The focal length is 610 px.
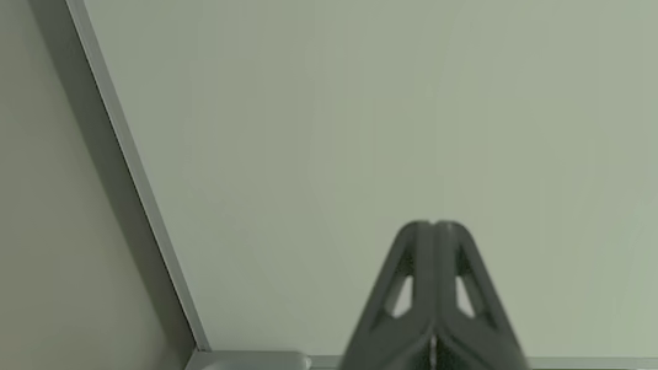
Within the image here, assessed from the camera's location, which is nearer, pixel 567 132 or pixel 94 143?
pixel 567 132

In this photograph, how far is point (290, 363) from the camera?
94.2 cm

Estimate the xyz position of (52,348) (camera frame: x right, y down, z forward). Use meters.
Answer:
(-0.323, 0.194, 0.751)

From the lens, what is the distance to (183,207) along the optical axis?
2.704ft

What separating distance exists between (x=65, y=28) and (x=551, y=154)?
61.2cm

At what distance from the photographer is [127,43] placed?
2.334ft

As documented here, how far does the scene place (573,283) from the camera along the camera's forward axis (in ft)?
2.51

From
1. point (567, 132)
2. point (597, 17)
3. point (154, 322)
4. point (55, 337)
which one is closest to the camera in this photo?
point (597, 17)

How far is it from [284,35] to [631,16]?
0.36 meters

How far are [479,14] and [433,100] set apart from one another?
0.11 meters

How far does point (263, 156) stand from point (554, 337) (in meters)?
0.48

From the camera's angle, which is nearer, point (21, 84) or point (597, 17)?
point (597, 17)

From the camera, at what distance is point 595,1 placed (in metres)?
0.57

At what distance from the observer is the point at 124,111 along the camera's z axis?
760 millimetres

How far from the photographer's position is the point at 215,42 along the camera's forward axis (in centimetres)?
68.9

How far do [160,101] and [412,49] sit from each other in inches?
12.03

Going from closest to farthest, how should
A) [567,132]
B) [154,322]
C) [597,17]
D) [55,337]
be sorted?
[597,17]
[567,132]
[55,337]
[154,322]

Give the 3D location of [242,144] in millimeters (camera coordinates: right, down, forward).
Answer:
(-100, -49, 753)

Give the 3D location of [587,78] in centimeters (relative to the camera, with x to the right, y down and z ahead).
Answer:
(27.6, -11.5, 61.3)

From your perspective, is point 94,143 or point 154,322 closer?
point 94,143

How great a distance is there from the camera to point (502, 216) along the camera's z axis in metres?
0.73

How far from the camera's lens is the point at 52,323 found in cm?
75.3

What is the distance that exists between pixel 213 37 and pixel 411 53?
0.714 ft
